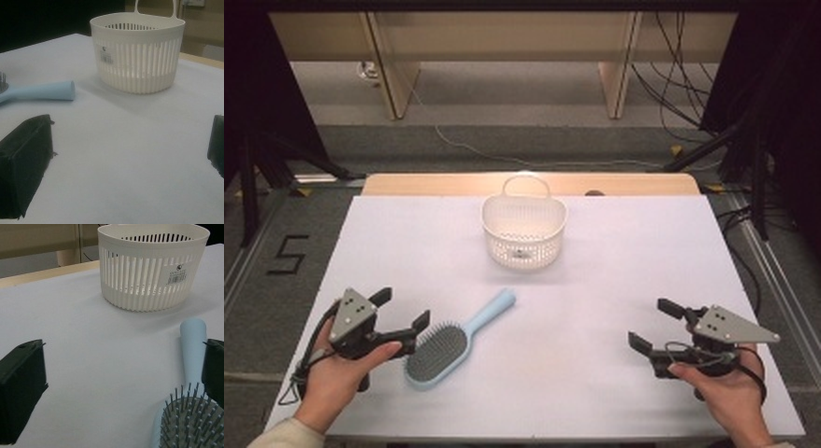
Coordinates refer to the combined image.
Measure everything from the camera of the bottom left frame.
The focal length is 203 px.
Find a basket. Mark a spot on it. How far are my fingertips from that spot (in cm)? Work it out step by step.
Where the fingertips would meet: at (125, 349), depth: about 11.4 cm
Basket: at (150, 263), depth: about 24.7 cm
Forward = object depth - fingertip depth = 24.7 - 11.4 = 13.3 cm
Right of the fingertips: about 4.2 cm
Down from the fingertips: about -9.6 cm
Straight-line distance = sqrt(forward^2 + right^2 + down^2) = sqrt(13.3^2 + 4.2^2 + (-9.6)^2) = 16.9 cm
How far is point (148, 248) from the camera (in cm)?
23.7
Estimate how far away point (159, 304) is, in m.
0.290
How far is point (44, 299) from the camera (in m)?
0.334
